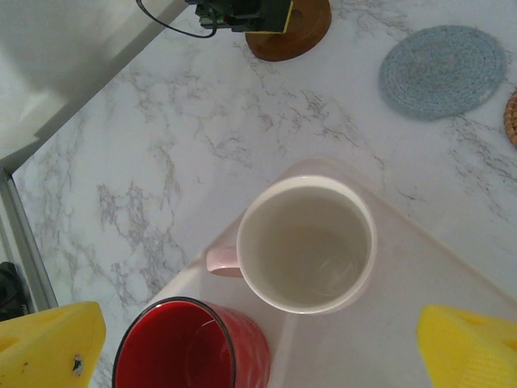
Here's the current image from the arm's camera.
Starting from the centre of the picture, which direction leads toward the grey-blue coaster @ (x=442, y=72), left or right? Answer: right
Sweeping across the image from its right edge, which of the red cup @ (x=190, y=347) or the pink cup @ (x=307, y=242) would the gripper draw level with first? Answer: the pink cup
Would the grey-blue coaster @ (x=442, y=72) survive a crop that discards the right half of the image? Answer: no
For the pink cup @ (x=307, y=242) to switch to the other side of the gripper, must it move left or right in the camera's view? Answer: left
